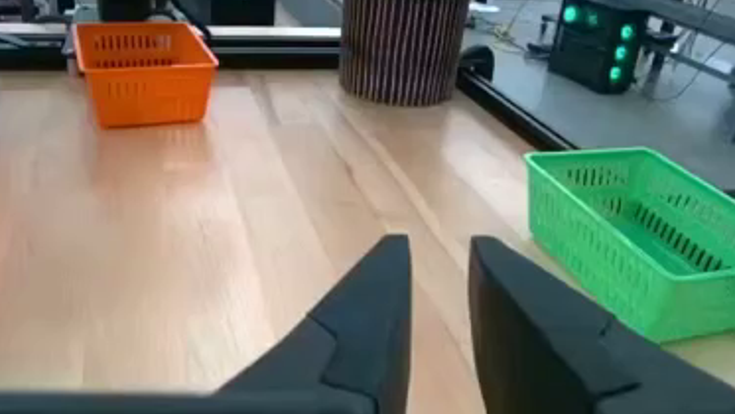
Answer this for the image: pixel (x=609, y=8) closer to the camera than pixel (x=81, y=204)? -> No.
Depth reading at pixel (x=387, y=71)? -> 651 millimetres.
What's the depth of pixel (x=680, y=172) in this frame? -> 434 millimetres.
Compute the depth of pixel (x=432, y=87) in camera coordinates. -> 667 millimetres.
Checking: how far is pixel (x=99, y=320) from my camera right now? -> 327 millimetres.
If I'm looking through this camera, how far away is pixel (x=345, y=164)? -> 529 millimetres.
